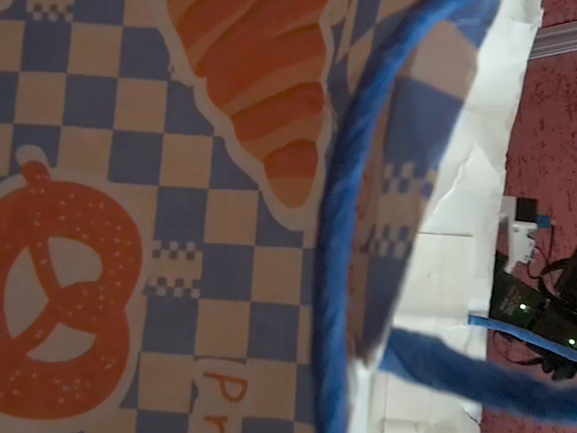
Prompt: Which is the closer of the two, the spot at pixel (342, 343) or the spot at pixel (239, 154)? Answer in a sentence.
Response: I'd say the spot at pixel (342, 343).

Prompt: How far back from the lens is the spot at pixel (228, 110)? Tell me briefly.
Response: Depth: 0.138m.

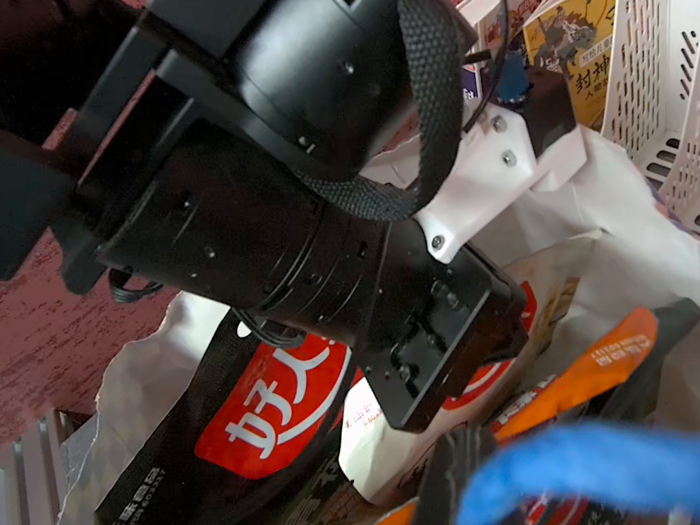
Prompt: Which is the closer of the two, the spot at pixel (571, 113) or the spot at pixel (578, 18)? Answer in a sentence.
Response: I'd say the spot at pixel (571, 113).

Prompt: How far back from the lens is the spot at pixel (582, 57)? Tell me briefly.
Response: Depth: 0.399m.

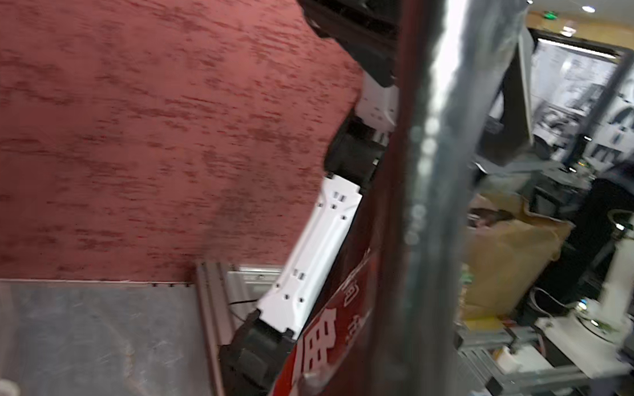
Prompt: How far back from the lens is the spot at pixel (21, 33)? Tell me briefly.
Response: Depth: 0.510m.

